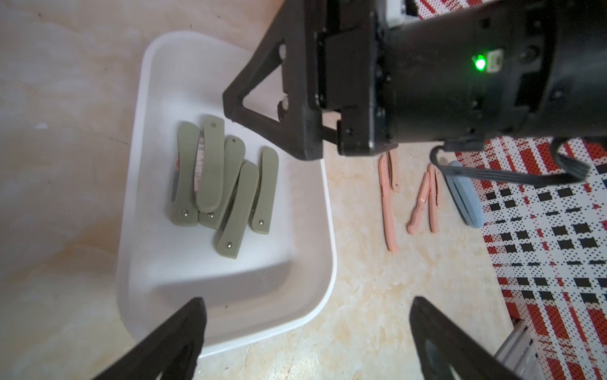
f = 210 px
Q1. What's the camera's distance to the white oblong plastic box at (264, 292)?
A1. The white oblong plastic box sits about 22.4 cm away.

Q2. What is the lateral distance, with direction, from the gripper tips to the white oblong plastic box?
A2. Looks like 4.3 cm to the left.

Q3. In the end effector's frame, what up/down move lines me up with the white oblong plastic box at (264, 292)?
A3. In the gripper's own frame, the vertical correction needed to align with the white oblong plastic box at (264, 292) is 10.5 cm down.

